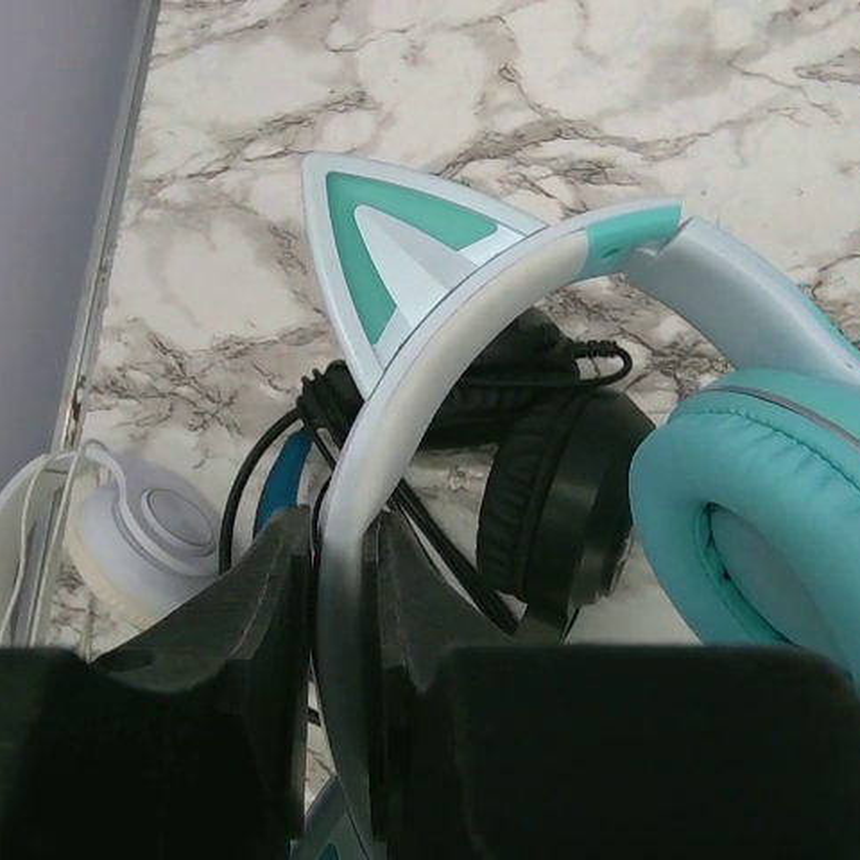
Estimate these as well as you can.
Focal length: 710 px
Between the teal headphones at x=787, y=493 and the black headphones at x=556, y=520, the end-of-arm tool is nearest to the teal headphones.
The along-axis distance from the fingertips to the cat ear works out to 4.5 cm.
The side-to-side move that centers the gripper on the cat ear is 1.1 cm to the right.
